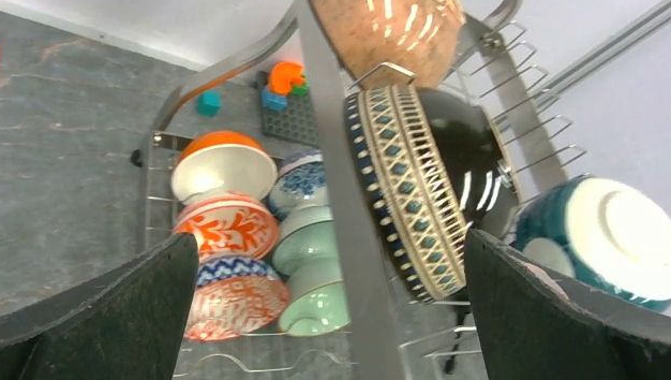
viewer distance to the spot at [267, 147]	718 mm
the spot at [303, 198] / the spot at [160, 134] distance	206 mm
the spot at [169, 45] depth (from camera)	690 mm
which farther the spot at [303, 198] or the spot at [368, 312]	the spot at [303, 198]
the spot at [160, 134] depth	535 mm
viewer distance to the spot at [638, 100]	809 mm
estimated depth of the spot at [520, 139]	424 mm
